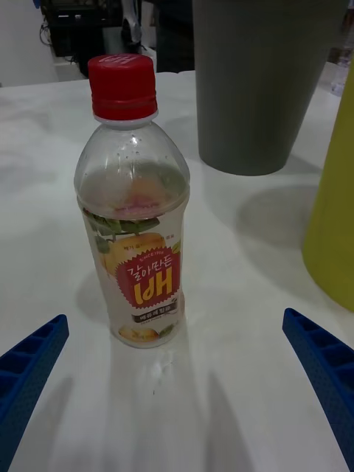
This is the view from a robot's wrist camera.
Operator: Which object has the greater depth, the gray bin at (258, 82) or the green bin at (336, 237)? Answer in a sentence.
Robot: Looking at the gray bin at (258, 82) and the green bin at (336, 237), the one further back is the gray bin.
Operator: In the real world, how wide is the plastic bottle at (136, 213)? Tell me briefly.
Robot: Width-wise, the plastic bottle at (136, 213) comes in at 6.2 cm.
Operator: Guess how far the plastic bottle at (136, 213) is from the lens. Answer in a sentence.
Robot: Measured from the camera, the plastic bottle at (136, 213) is 15.1 cm away.
